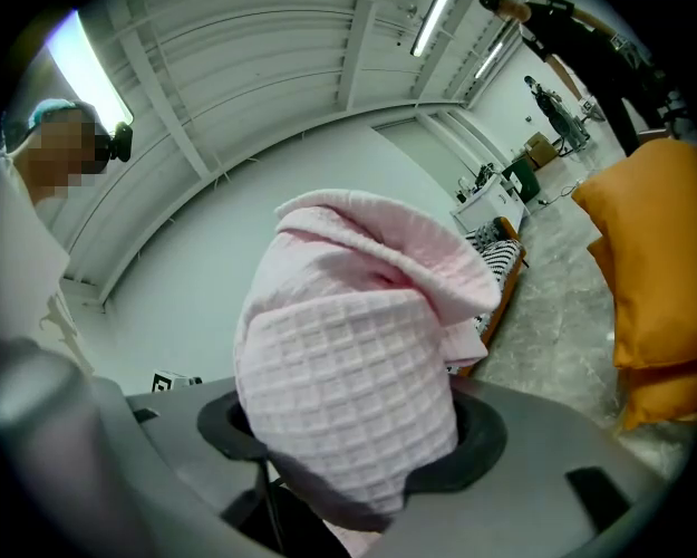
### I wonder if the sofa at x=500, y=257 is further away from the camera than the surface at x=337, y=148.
No

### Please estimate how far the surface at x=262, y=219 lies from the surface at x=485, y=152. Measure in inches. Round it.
156 in

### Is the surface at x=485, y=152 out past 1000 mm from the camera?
Yes

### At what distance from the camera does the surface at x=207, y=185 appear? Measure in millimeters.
1315 mm

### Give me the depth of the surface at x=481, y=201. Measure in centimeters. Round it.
134 cm

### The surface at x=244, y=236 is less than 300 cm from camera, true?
Yes

